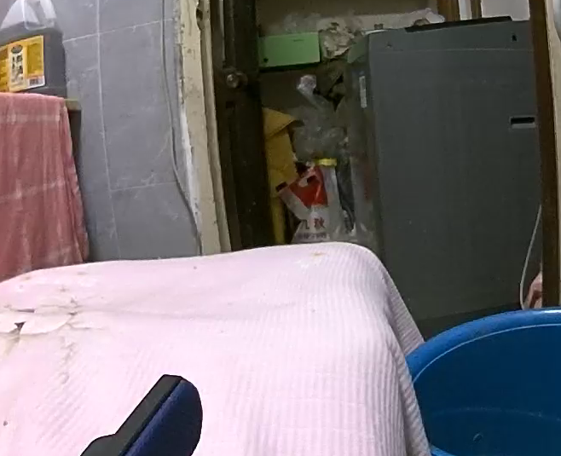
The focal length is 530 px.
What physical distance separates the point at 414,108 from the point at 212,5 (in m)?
0.569

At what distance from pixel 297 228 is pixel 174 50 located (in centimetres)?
105.6

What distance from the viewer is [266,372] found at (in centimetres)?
29.0

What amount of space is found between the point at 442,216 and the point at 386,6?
1.209 meters

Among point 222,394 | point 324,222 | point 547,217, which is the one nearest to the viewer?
point 222,394

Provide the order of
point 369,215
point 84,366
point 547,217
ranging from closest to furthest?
point 84,366 < point 547,217 < point 369,215

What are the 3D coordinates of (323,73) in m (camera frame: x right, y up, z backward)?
(0.143, 0.562, -1.858)

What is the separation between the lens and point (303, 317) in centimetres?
35.0

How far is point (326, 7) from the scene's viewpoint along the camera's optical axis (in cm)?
209.3

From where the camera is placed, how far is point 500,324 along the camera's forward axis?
0.499 meters

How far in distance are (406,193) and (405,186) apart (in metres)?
0.020

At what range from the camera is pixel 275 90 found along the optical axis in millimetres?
1945

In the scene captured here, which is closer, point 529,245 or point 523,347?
point 523,347

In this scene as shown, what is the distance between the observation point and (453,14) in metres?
1.964

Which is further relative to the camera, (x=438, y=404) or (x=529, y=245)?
(x=529, y=245)

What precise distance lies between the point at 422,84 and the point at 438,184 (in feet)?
0.848

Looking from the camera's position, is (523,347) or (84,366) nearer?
(84,366)

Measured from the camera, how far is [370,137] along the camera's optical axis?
133.9 centimetres

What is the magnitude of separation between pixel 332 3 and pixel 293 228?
976mm

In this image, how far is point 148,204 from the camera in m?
0.971

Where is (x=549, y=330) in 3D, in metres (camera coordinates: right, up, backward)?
(0.272, -0.108, -0.480)

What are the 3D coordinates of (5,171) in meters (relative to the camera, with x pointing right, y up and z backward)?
(-0.403, 0.077, -0.679)

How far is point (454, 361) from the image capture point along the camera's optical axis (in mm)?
486
